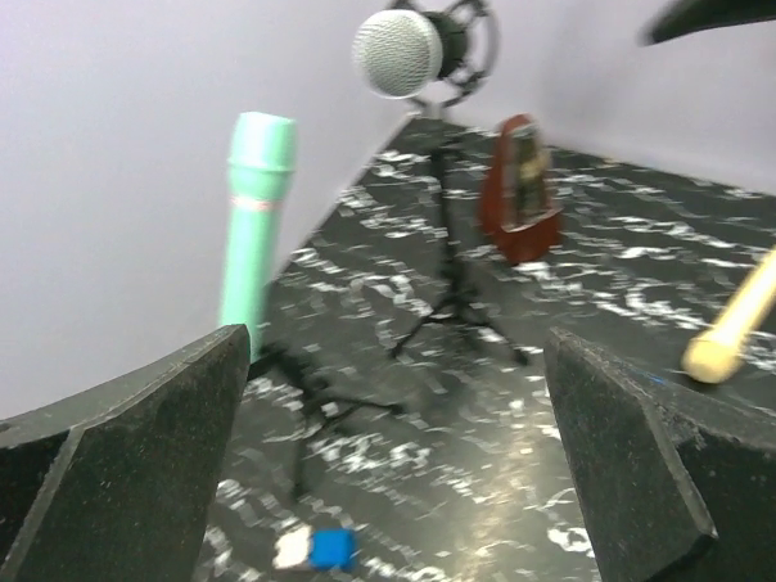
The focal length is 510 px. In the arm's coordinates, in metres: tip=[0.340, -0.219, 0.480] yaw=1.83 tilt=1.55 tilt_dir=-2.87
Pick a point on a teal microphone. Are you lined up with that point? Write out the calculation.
Teal microphone: at (264, 144)
Going straight down, the gripper lands at: (474, 575)
Error right in the picture ≈ -0.114 m
Error up in the picture ≈ 0.224 m
Picture right, in the arm's axes = (cos(yaw), sin(yaw)) = (cos(1.83), sin(1.83)) = (-0.256, 0.967)
Picture up, in the arm's axes = (-sin(yaw), cos(yaw)) = (-0.967, -0.256)
Move = error right * picture right + error up * picture up = -0.114 * (-0.256, 0.967) + 0.224 * (-0.967, -0.256) = (-0.187, -0.168) m
Target = tip + move = (0.340, -0.219) + (-0.187, -0.168) = (0.153, -0.387) m
Distance to move = sqrt((-0.187)^2 + (-0.168)^2) = 0.251 m
Lined up (within 0.02 m)? 0.251 >= 0.02, so no
